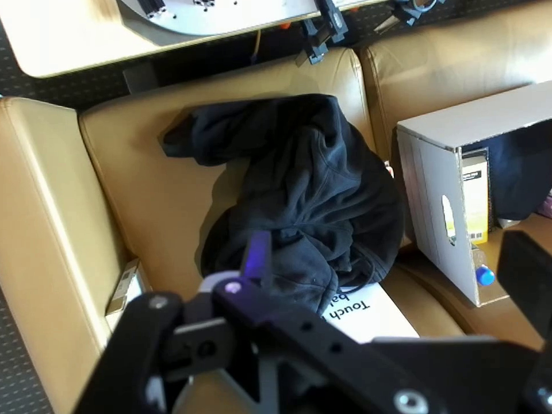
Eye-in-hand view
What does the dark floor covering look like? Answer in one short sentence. It is dark grey with small lighter specks.
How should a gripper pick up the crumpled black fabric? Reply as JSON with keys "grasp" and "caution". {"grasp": "pinch a raised fold near the middle and lift slowly", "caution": "avoid catching the white printed item partly underneath"}
Determine whether the black cloth at 306,196 or the brown couch seat at 179,213 is closer to the camera. The black cloth
How far does the camera sit from the table at 71,41? 57.5 centimeters
Report the depth value at the open cardboard box at 429,189. 80.7 centimeters
Depth of the surface at 122,246 from the viewer? 89.9 centimeters
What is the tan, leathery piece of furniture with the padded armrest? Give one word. Couch
